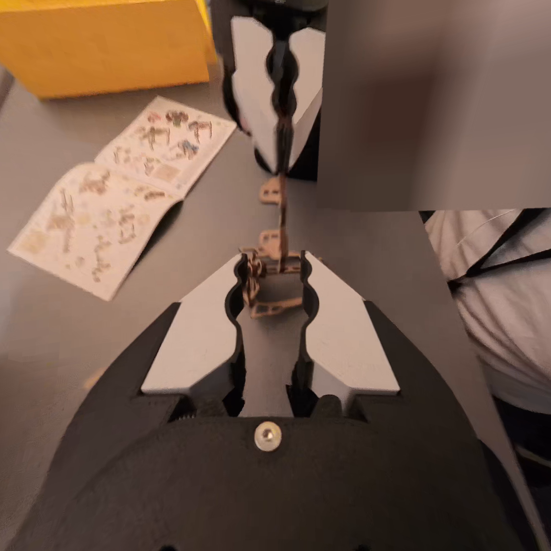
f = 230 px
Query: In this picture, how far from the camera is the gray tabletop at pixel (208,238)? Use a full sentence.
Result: The gray tabletop at pixel (208,238) has a depth from the camera of 11.1 in.
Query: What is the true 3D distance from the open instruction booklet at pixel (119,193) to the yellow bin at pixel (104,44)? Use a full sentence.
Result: The estimated distance from the yellow bin at pixel (104,44) to the open instruction booklet at pixel (119,193) is 8.5 in.
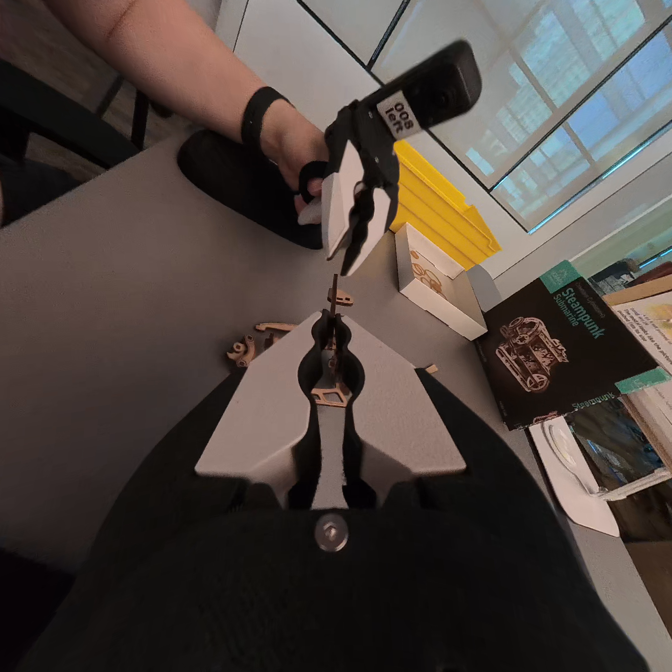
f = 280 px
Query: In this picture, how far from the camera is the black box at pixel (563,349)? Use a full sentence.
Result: The black box at pixel (563,349) has a depth from the camera of 14.4 in.
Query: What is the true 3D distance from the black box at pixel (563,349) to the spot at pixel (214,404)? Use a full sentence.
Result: The estimated distance from the spot at pixel (214,404) to the black box at pixel (563,349) is 17.1 in.
